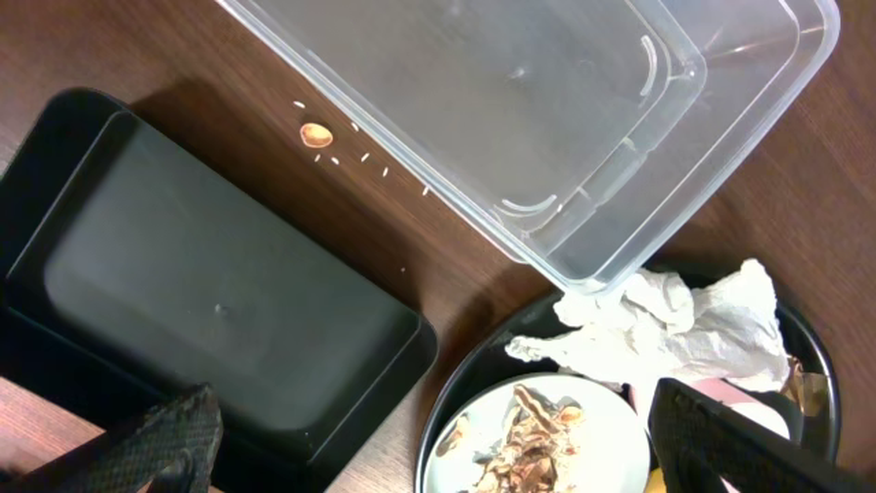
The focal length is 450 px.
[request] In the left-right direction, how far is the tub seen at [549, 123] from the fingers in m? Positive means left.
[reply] -0.076
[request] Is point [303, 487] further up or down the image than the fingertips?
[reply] down
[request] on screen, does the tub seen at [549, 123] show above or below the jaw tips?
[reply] above
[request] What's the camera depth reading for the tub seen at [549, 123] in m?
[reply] 0.310
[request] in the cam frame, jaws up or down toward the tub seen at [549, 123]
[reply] up
